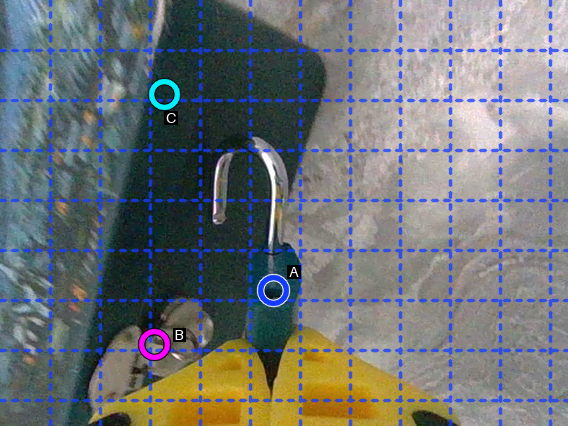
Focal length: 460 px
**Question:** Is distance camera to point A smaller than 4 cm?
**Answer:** No.

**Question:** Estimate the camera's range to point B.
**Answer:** 10.8 cm.

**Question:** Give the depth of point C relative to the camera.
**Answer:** 8.2 cm.

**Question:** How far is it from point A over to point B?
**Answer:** 3.8 cm.

